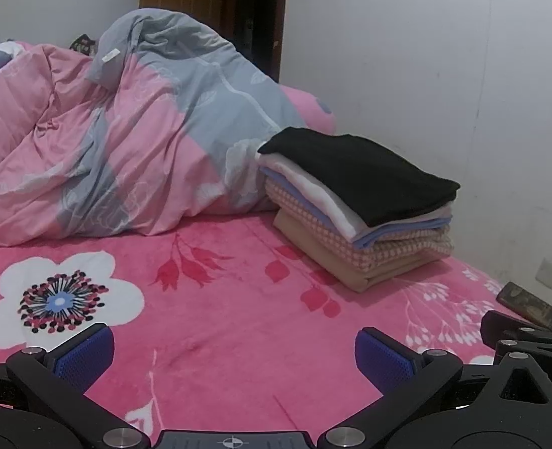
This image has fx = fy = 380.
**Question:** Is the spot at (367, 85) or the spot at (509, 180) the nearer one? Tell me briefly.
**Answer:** Looks like the spot at (509, 180).

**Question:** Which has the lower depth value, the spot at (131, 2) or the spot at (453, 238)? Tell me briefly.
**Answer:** The spot at (453, 238) is closer.

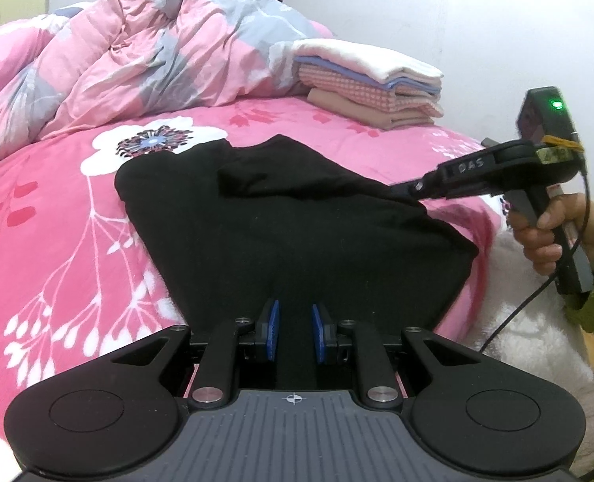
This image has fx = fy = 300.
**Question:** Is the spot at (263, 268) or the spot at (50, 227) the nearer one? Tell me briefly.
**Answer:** Looks like the spot at (263, 268).

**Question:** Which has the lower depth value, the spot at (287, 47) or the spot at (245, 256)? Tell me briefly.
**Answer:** The spot at (245, 256) is closer.

